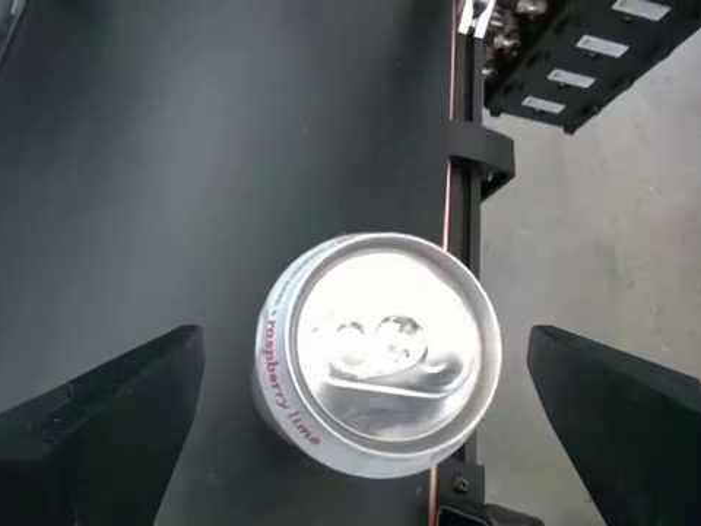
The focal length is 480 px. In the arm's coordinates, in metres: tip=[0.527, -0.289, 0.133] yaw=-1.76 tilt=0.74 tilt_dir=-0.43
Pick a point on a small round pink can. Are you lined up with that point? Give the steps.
Small round pink can: pixel (380, 355)
Where the gripper would land if lowered vertically: (365, 353)
Offset right in the image: about 0.003 m
Offset up in the image: about 0.000 m
Image right, in the arm's axes = (cos(yaw), sin(yaw)) = (cos(-1.76), sin(-1.76)) = (-0.188, -0.982)
Image up, in the arm's axes = (-sin(yaw), cos(yaw)) = (0.982, -0.188)
Move = offset right * image right + offset up * image up = 0.003 * (-0.188, -0.982) + 0.000 * (0.982, -0.188) = (-0.001, -0.003) m
New position = tip + move = (0.527, -0.289) + (-0.001, -0.003) = (0.526, -0.292) m
Distance to move = sqrt((-0.001)^2 + (-0.003)^2) = 0.003 m
Lined up (within 0.02 m)? 0.003 < 0.02, so yes
